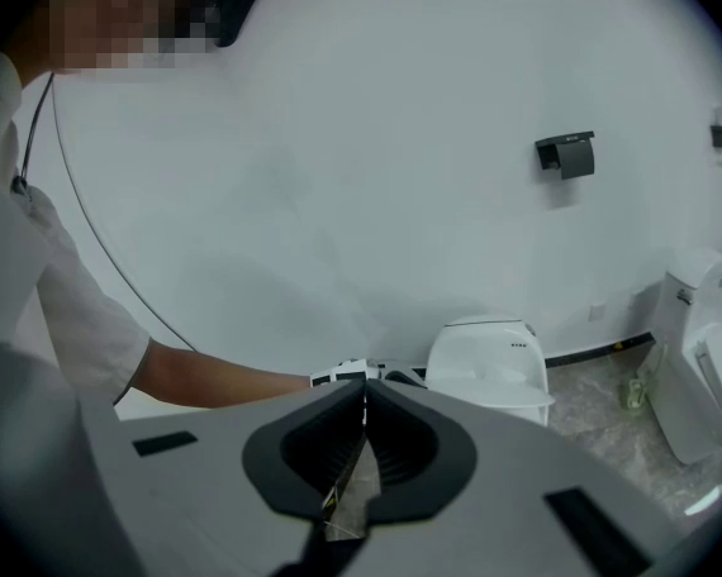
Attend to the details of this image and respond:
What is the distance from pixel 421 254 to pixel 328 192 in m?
0.478

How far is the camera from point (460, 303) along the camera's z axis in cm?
79.9

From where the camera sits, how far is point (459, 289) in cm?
77.0

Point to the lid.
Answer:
(494, 397)

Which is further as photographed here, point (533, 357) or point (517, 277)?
point (517, 277)

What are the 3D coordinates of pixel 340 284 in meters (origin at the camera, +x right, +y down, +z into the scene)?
(-0.111, -0.023, 1.010)

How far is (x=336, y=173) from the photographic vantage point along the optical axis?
719 mm

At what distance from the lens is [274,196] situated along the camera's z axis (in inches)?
32.56

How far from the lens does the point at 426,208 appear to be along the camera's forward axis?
662mm

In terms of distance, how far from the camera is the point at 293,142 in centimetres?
69.9

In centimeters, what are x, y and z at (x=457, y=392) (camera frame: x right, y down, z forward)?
(32.2, 35.2, 55.6)

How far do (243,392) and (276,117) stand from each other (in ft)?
3.406

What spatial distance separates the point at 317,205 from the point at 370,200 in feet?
0.856

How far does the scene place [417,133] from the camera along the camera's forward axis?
53.1cm

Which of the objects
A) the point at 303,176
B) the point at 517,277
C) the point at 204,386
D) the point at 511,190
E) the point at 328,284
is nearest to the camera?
the point at 204,386

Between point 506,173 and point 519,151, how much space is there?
3.65 inches

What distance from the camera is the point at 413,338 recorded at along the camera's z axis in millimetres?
1016

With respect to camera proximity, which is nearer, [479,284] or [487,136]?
[487,136]
